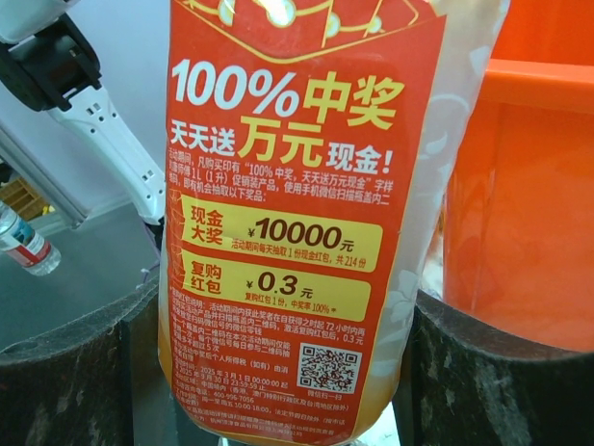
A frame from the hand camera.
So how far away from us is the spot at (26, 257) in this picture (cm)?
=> about 71.5 cm
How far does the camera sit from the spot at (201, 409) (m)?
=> about 0.095 m
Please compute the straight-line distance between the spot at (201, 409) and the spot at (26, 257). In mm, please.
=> about 792 mm
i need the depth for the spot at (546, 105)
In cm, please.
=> about 21.0 cm
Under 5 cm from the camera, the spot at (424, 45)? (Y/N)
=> N
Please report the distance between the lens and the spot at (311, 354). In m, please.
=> about 0.086 m
